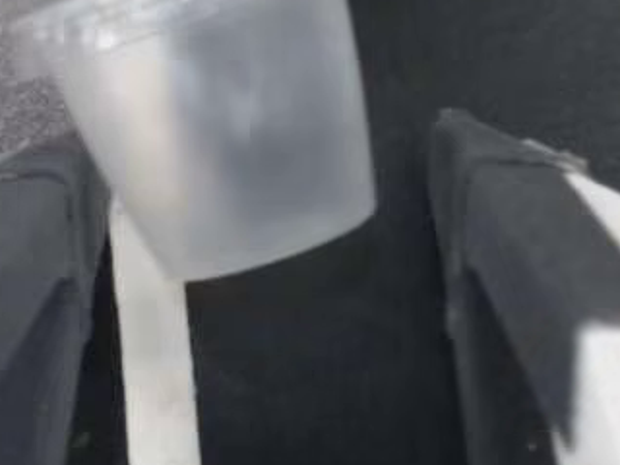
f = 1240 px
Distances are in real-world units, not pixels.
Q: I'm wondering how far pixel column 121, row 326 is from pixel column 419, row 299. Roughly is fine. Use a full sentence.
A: The real-world distance between pixel column 419, row 299 and pixel column 121, row 326 is approximately 0.04 m.
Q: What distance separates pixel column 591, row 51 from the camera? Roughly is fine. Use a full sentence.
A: The estimated depth of pixel column 591, row 51 from the camera is 0.16 m.
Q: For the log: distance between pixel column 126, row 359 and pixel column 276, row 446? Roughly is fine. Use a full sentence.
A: As the crow flies, pixel column 126, row 359 to pixel column 276, row 446 is 0.02 m.
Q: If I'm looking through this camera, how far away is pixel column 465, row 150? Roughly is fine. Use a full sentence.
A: From the viewpoint of this photo, pixel column 465, row 150 is 0.12 m away.
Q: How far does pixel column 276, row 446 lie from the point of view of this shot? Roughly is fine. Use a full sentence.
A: The camera is separated from pixel column 276, row 446 by 0.15 m.
